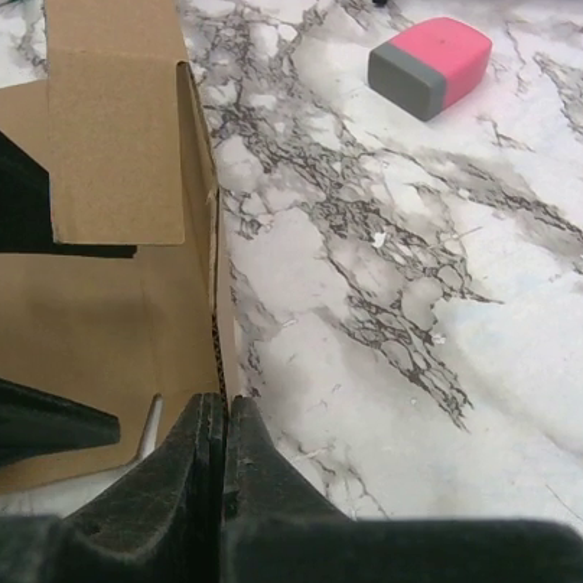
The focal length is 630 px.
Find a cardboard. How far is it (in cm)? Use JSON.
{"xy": [104, 332], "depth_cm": 26.2}
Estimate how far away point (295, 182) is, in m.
0.299
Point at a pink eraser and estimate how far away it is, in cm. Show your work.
Pixel: (427, 65)
Edges: (384, 96), (480, 32)
Apparent size = sqrt((480 - 384)**2 + (96 - 32)**2) = 115 px
Actual size ~ 5.6 cm
Depth = focal length * actual size / apparent size = 630 * 5.6 / 115 = 30.7 cm
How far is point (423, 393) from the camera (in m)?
0.235
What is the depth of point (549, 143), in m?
0.295
